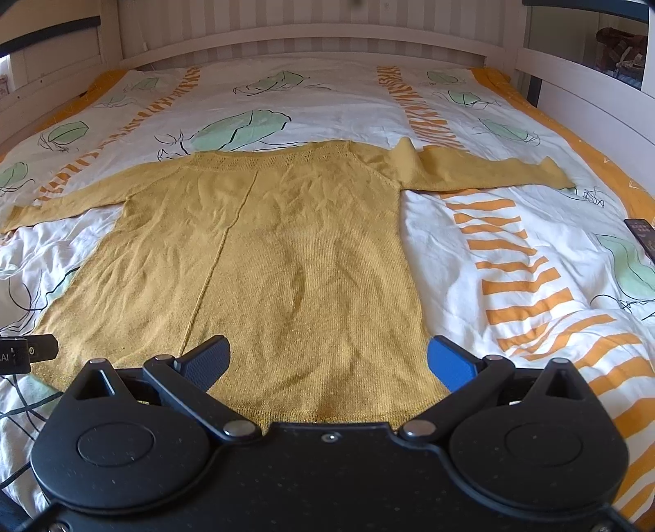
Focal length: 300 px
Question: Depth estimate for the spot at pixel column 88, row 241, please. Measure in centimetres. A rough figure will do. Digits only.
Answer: 33

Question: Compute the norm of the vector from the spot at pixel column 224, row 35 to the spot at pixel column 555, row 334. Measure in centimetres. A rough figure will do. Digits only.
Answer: 154

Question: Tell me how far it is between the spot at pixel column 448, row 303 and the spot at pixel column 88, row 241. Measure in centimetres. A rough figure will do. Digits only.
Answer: 46

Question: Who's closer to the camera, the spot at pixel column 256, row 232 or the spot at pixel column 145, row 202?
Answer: spot at pixel column 256, row 232

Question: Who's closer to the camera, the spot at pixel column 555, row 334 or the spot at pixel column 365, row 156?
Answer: spot at pixel column 555, row 334

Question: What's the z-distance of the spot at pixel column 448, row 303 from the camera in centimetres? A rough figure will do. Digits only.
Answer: 26

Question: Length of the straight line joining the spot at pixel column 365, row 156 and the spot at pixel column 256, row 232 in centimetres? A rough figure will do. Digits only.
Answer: 25

